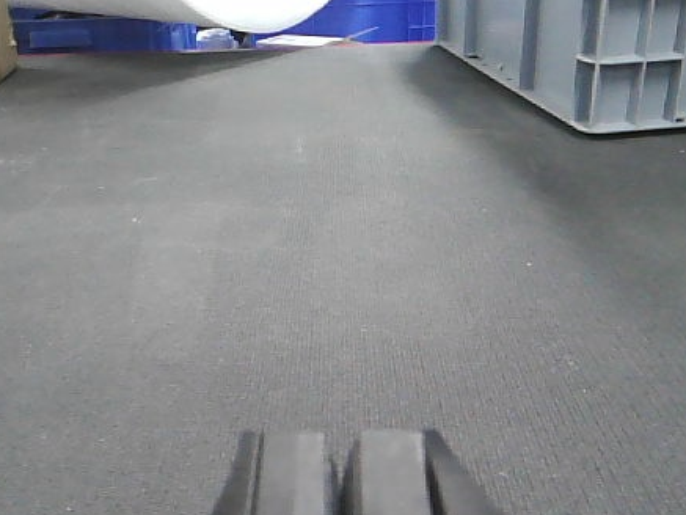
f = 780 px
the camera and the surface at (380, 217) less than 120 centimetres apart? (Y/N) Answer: Y
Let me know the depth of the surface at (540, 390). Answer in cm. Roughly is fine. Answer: Somewhere near 37 centimetres.
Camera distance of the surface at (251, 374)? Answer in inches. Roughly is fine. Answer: Around 15 inches.
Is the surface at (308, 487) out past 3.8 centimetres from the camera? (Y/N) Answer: Y
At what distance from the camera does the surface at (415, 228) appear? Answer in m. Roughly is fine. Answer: Around 0.55 metres.
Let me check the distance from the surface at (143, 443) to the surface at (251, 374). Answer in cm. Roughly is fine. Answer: It comes to 7 centimetres.
